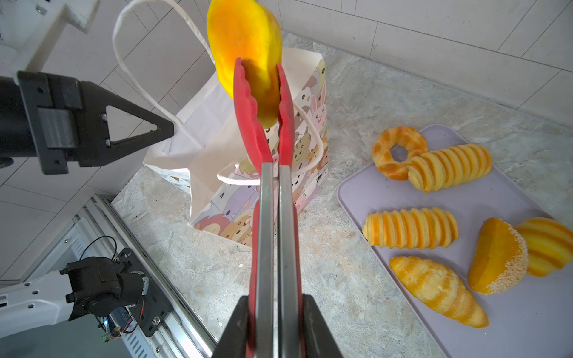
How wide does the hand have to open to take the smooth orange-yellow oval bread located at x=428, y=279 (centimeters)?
I'd put it at 6.4 centimeters.

